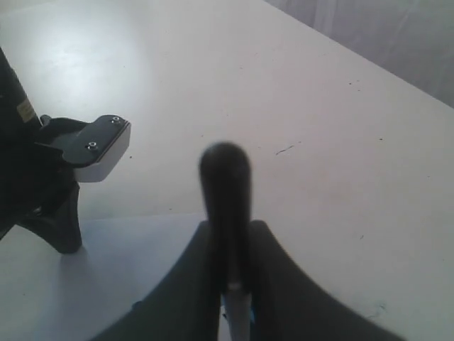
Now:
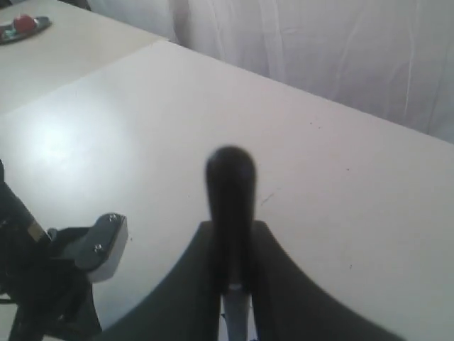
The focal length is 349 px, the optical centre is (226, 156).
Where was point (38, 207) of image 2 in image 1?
[39, 102]
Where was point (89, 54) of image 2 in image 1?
out of view
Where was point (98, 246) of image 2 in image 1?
[93, 144]
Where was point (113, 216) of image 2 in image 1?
[117, 118]
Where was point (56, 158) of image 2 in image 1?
[68, 58]
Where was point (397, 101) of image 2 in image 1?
[450, 82]
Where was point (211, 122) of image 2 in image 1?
[240, 58]
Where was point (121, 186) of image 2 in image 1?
[131, 101]
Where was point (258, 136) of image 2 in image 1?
[289, 83]
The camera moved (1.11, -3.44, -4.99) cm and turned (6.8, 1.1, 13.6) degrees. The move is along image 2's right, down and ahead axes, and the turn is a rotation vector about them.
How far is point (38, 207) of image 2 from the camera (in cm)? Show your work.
Same point in image 1: (39, 102)
Lens distortion: small
Without the rotation = (39, 102) rotated by (-6.8, -1.1, -13.6) degrees = (28, 190)
Parallax in y = 190 - 207 = -17 px
Pixels from centre = 190 - 156 = 34 px
Depth = (focal length * move down - pixels from centre * move ahead) / parallax = (349 * (-3.44) - 34 * (-4.99)) / (-17) = (-1200.56 - (-169.66)) / (-17) = -1030.9 / (-17) = 60.6 cm
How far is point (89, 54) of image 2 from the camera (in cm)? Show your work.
Same point in image 1: out of view, so can't triangulate
Estimated depth ≈ 120.6 cm
